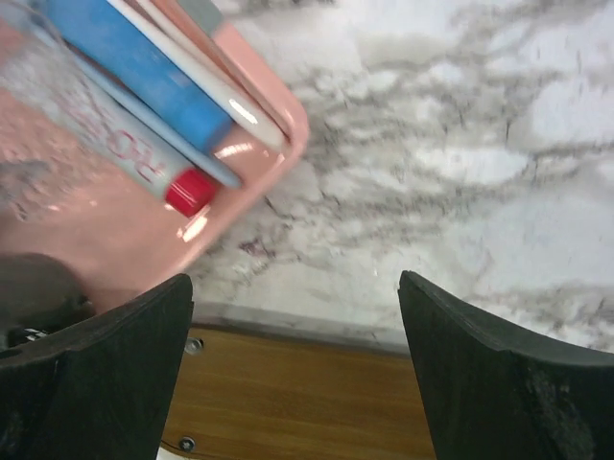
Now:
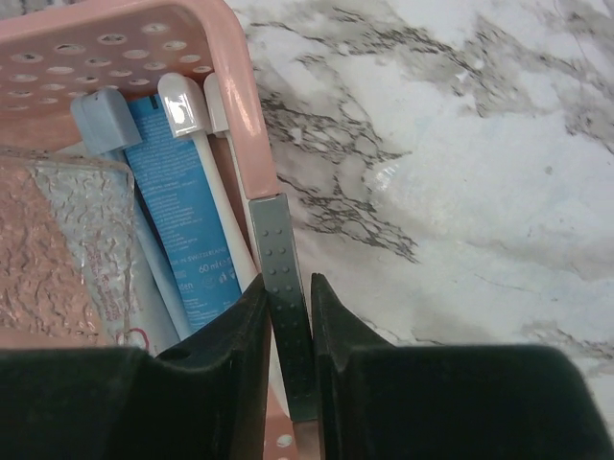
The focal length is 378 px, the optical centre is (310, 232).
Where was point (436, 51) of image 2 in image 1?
out of view
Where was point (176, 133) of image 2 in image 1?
out of view
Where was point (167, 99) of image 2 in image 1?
out of view
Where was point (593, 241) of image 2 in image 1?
out of view
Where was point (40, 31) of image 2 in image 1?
out of view
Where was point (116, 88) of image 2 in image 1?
out of view
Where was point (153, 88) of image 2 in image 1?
out of view
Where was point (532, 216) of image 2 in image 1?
out of view
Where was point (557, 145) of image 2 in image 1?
out of view
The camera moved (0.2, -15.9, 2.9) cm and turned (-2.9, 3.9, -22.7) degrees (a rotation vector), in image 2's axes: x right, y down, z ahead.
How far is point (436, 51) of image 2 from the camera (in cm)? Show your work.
Match in image 1: out of view, so can't triangulate
Estimated depth ≈ 18.2 cm
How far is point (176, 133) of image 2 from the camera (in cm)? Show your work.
Match in image 1: out of view, so can't triangulate
Estimated depth ≈ 16.5 cm
